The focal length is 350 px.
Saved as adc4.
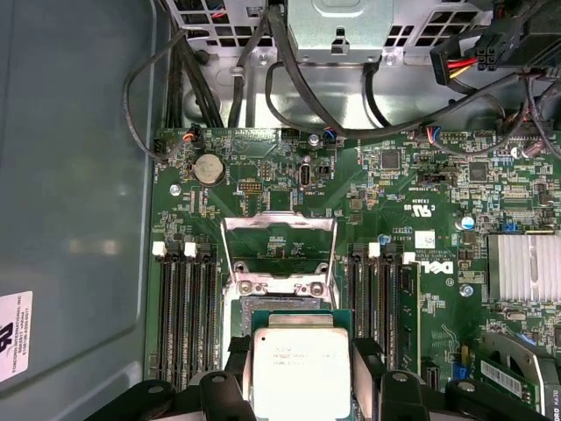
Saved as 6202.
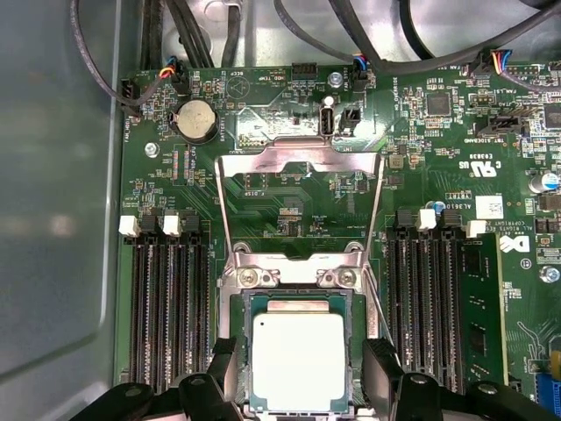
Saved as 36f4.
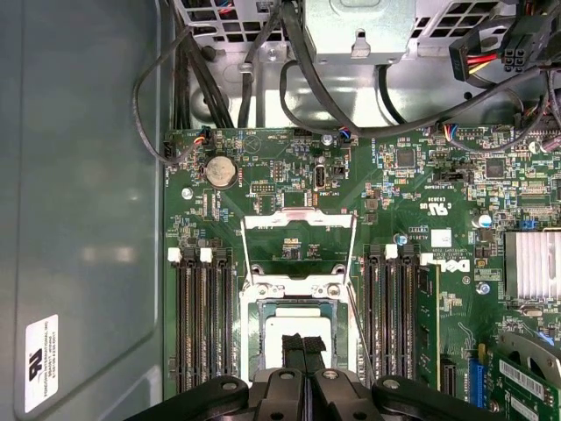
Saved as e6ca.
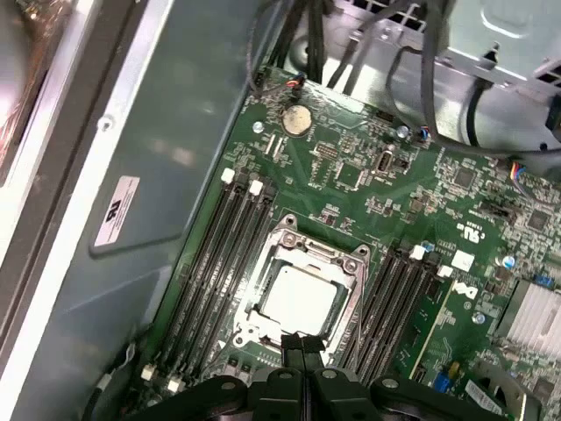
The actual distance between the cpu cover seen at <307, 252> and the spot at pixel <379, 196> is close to 6.4 centimeters.
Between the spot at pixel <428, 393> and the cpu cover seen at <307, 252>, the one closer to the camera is the spot at pixel <428, 393>.
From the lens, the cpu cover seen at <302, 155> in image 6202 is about 17.4 centimeters away.
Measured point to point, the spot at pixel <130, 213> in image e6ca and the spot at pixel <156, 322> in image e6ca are 12.9 centimeters apart.
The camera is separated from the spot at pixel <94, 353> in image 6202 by 15.7 centimeters.
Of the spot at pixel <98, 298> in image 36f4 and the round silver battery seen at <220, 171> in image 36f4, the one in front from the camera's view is the spot at pixel <98, 298> in image 36f4.
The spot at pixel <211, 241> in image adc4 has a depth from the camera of 23.4 centimeters.
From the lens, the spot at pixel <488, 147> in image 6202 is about 17.2 centimeters away.
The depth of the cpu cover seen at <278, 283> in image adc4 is 22.2 centimeters.
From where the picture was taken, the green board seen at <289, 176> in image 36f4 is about 23.2 centimeters away.
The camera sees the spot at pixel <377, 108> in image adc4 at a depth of 24.1 centimeters.
